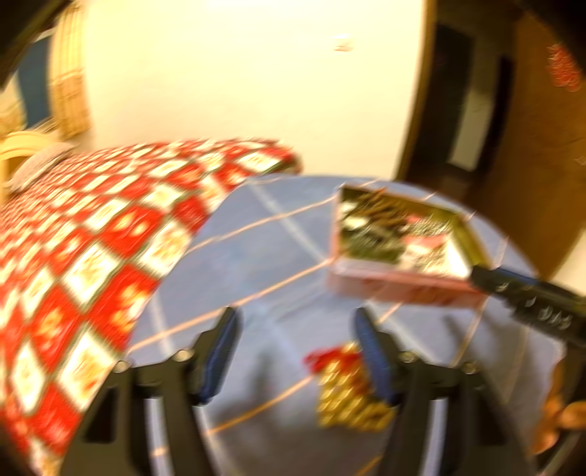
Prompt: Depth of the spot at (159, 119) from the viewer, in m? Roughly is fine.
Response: 1.35

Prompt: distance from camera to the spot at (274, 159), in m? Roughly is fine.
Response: 0.47

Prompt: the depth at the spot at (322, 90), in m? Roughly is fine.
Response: 1.06

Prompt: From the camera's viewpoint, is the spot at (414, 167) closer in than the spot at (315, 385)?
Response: nope

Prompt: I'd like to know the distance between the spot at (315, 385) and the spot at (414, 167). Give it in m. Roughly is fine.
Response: 2.74

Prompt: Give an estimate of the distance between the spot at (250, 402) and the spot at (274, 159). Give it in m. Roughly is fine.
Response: 0.46

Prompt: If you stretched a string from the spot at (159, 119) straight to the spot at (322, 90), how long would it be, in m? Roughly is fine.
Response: 1.30

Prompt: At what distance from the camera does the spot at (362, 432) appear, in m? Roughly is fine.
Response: 0.12

